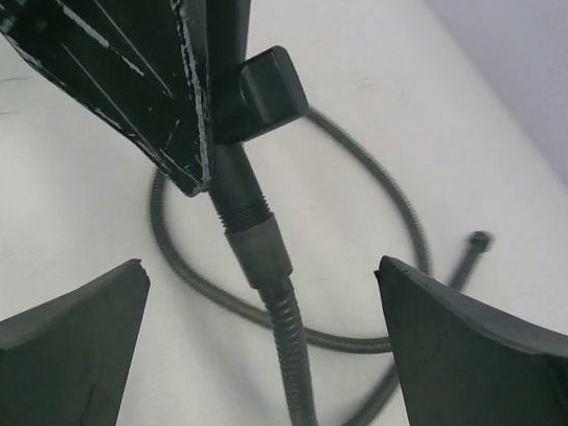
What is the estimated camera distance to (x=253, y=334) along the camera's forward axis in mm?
348

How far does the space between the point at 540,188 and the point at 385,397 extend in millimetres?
388

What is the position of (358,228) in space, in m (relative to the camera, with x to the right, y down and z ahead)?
(0.078, 0.017, 0.437)

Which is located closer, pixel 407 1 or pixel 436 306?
pixel 436 306

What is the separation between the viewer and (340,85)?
0.540 m

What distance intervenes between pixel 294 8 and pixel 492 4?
0.297 metres

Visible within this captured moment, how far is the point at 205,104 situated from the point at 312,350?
0.276 meters

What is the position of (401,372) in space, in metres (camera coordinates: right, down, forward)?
(0.036, 0.049, 0.127)

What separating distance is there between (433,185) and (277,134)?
201mm

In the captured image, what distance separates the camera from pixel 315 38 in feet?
1.875

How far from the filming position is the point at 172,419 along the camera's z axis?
0.979 ft

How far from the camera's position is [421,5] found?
2.314 ft

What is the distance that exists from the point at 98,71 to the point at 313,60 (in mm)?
451

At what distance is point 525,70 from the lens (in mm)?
603

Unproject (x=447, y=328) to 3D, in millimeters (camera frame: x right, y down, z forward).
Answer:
(38, 27, 95)

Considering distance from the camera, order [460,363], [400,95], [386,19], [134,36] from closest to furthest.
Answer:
[460,363] < [134,36] < [400,95] < [386,19]

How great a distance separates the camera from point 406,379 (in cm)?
12.2

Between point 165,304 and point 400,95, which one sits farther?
point 400,95

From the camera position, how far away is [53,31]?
5.09 inches

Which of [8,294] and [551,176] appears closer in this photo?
[8,294]

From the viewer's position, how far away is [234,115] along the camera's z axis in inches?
5.66

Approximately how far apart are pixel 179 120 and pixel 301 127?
35.3cm

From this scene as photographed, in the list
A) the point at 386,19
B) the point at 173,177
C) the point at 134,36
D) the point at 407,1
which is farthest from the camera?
the point at 407,1
